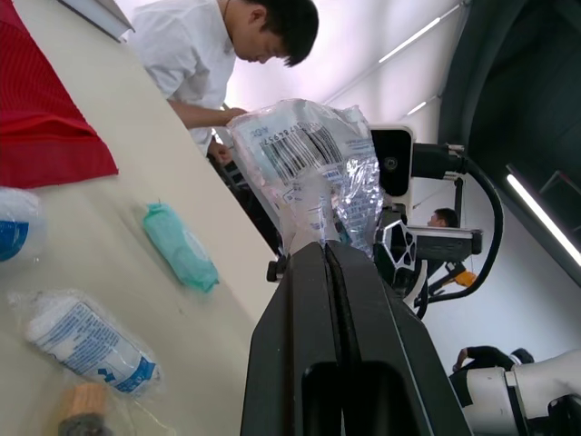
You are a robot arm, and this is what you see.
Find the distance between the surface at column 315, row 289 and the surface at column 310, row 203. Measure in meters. 0.056 m
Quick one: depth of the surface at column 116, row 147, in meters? 0.392 m
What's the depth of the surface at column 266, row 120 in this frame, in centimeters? 13.1 cm
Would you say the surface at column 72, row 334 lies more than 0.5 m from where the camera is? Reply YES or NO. NO
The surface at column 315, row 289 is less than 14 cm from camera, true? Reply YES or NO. YES
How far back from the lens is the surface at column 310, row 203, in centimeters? 12.3 cm
